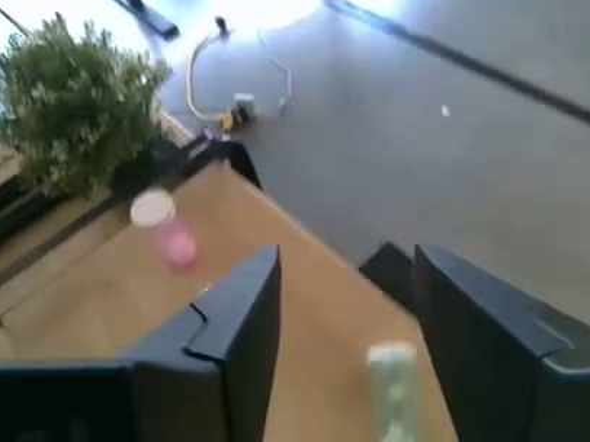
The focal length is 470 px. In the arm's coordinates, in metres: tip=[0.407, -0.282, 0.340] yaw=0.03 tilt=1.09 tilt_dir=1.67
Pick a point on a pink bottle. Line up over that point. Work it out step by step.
Pink bottle: pixel (153, 204)
Spot straight below the gripper: below the picture
Offset right in the picture ≈ -0.129 m
Offset up in the picture ≈ 0.130 m
Picture right, in the arm's axes = (cos(yaw), sin(yaw)) = (cos(0.03), sin(0.03)) = (1.000, 0.030)
Picture up, in the arm's axes = (-sin(yaw), cos(yaw)) = (-0.030, 1.000)
Move = offset right · picture right + offset up · picture up = -0.129 · (1.000, 0.030) + 0.130 · (-0.030, 1.000) = (-0.133, 0.126) m
Goal = tip + move = (0.407, -0.282) + (-0.133, 0.126) = (0.274, -0.156) m
Length of the move = √((-0.133)² + 0.126²) = 0.183 m
Already lined up (within 0.02 m)? 0.183 ≥ 0.02, so no
